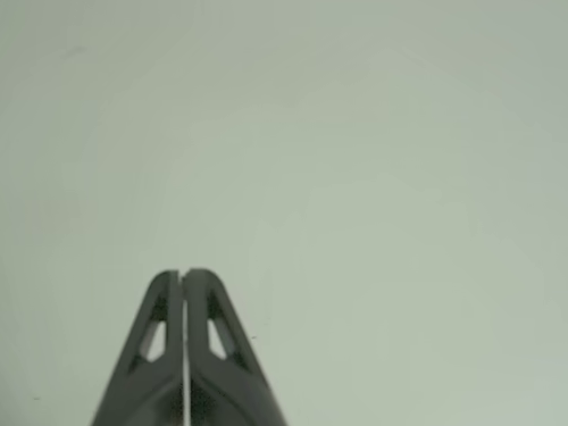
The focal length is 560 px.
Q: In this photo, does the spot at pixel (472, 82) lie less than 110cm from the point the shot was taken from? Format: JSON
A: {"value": true}
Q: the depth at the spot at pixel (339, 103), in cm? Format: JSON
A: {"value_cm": 65.1}
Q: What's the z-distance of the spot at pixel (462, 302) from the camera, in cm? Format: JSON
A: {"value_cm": 81.8}
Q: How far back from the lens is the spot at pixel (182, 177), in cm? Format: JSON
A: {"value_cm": 66.7}
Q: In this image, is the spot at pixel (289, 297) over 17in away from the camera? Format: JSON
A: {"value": true}
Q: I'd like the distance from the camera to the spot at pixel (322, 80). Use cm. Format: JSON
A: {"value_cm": 63.5}
